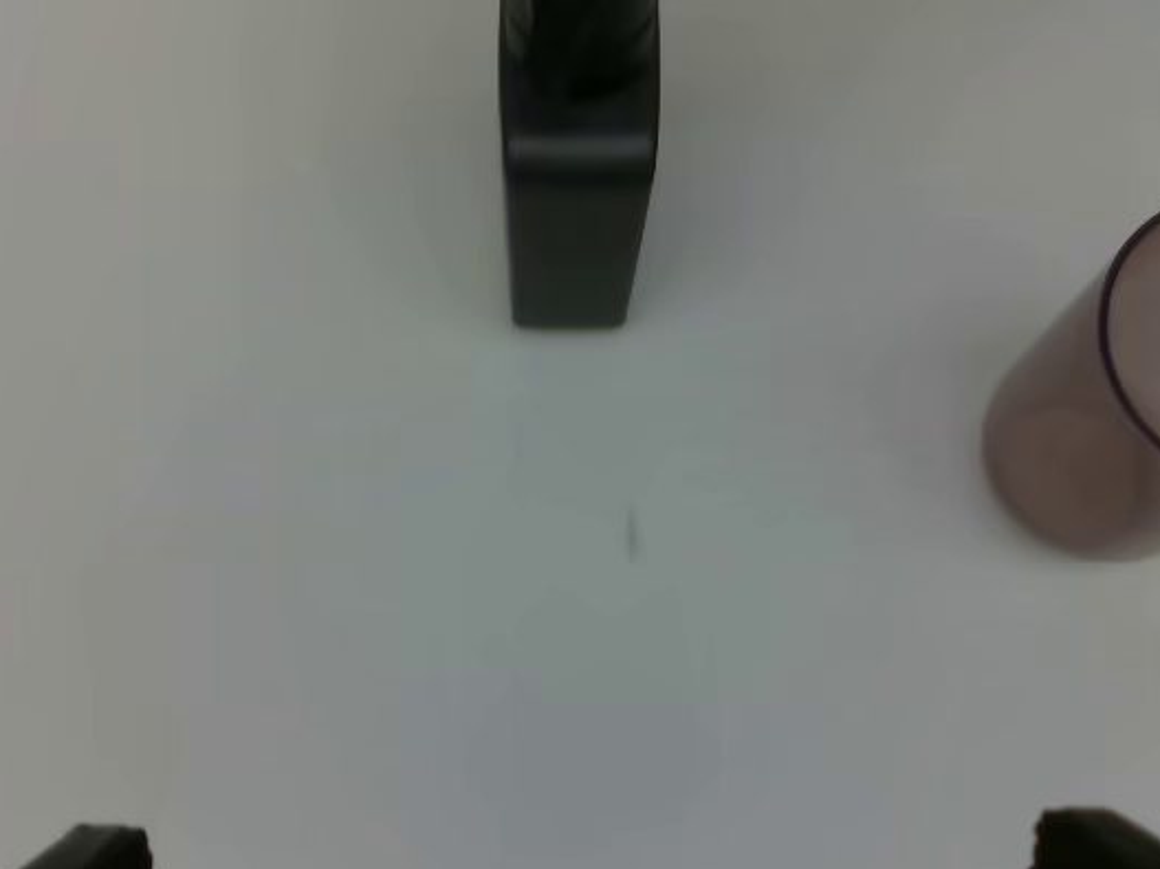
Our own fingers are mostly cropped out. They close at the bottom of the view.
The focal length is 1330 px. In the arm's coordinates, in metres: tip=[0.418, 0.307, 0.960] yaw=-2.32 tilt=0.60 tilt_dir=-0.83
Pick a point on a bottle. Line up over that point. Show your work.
Bottle: pixel (577, 82)
Going straight down, the gripper lands at: (517, 821)
Error right in the image ≈ 0.010 m
Error up in the image ≈ 0.154 m
Image right, in the arm's axes = (cos(yaw), sin(yaw)) = (cos(-2.32), sin(-2.32)) = (-0.681, -0.732)
Image up, in the arm's axes = (-sin(yaw), cos(yaw)) = (0.732, -0.681)
Move = error right × image right + error up × image up = 0.010 × (-0.681, -0.732) + 0.154 × (0.732, -0.681) = (0.106, -0.112) m
Goal = tip + move = (0.418, 0.307) + (0.106, -0.112) = (0.524, 0.195) m
Distance to move = √(0.106² + (-0.112)²) = 0.154 m
Already lined up (within 0.02 m)? 0.154 ≥ 0.02, so no
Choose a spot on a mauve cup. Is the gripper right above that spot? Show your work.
Mauve cup: pixel (1117, 427)
Going straight down, the gripper lands at: (517, 821)
Error right in the image ≈ 0.127 m
Error up in the image ≈ 0.084 m
Image right, in the arm's axes = (cos(yaw), sin(yaw)) = (cos(-2.32), sin(-2.32)) = (-0.681, -0.732)
Image up, in the arm's axes = (-sin(yaw), cos(yaw)) = (0.732, -0.681)
Move = error right × image right + error up × image up = 0.127 × (-0.681, -0.732) + 0.084 × (0.732, -0.681) = (-0.025, -0.150) m
Goal = tip + move = (0.418, 0.307) + (-0.025, -0.150) = (0.393, 0.157) m
Distance to move = √((-0.025)² + (-0.150)²) = 0.152 m
Lined up (within 0.02 m)? 0.152 ≥ 0.02, so no
